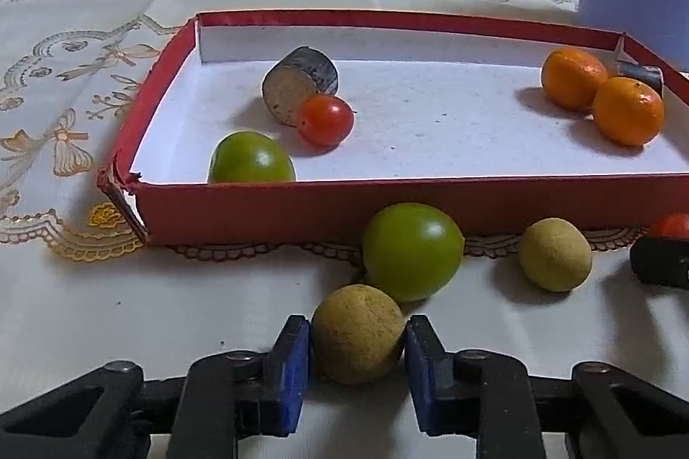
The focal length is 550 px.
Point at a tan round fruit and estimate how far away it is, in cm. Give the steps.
Pixel: (357, 342)
Edge pixels: (358, 283), (358, 385)
Apparent span = 385 - 283 = 102 px
Real span ≈ 2.8 cm
Depth = focal length × real span / apparent span = 550 × 2.8 / 102 = 15.1 cm
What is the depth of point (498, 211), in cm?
20.6
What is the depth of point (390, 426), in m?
0.15
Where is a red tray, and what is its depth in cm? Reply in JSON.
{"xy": [264, 212], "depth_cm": 19.0}
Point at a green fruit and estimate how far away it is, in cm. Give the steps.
Pixel: (250, 161)
Edge pixels: (211, 157), (289, 157)
Apparent span = 289 - 211 = 78 px
Real span ≈ 3.0 cm
Depth = focal length × real span / apparent span = 550 × 3.0 / 78 = 21.2 cm
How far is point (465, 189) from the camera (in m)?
0.20
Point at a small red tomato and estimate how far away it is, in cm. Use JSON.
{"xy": [326, 119], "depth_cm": 25.6}
